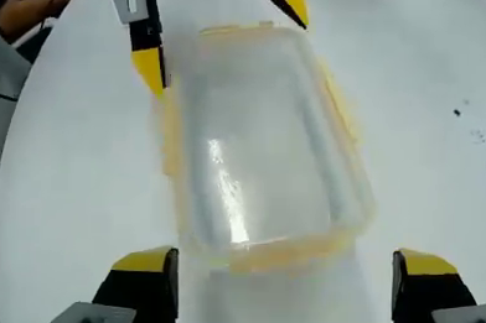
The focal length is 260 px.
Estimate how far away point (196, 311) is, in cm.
15.8
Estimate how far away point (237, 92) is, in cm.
26.1
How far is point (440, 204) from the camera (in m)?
0.214
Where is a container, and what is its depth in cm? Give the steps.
Position in the image: (264, 170)
Opposite edges: (166, 166), (349, 127)
Size in pixels = √((349 - 166)² + (166 - 127)²) = 187 px
Actual size ≈ 17.4 cm
Depth = focal length × actual size / size in pixels = 260 × 17.4 / 187 = 24.2 cm
